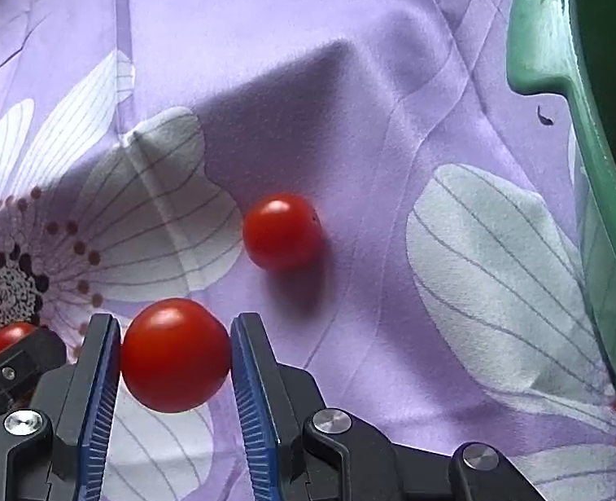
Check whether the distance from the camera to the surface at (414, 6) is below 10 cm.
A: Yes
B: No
B
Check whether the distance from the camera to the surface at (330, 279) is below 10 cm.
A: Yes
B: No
B
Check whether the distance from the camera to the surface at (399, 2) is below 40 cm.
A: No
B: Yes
B
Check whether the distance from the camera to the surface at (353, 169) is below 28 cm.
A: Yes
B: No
A
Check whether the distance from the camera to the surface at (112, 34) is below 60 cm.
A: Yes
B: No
A
